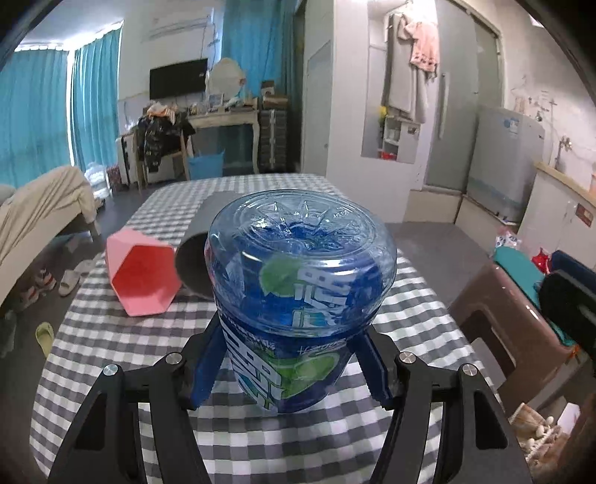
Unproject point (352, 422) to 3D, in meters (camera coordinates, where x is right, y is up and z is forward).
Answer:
(0.038, -0.103, 0.110)

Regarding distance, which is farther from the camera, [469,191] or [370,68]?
[469,191]

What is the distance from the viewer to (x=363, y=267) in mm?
66

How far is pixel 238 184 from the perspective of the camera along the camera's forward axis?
44.8cm

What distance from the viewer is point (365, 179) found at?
50.06 inches

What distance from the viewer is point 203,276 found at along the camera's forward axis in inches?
7.90

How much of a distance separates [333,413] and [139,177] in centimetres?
207.4

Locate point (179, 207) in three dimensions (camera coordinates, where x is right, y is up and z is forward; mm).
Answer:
(-191, 83, 362)

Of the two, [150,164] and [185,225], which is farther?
[150,164]

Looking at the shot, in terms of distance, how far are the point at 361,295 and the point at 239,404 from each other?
111 millimetres

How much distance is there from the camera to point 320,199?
0.314ft

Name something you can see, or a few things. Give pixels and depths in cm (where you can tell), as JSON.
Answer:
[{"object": "brown stool", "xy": [514, 328]}, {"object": "checkered table", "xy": [112, 335], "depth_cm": 14.8}, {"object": "clear blue plastic cup", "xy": [298, 286]}, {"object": "pink hexagonal cup", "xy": [140, 271]}, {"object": "grey cylindrical cup", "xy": [200, 242]}]

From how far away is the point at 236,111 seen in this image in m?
1.894

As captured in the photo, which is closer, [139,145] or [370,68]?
[370,68]

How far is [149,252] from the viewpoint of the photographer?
0.158m

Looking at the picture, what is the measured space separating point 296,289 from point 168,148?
6.221 feet

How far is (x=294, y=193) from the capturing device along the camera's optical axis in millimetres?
99

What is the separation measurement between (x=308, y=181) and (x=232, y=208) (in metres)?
0.414
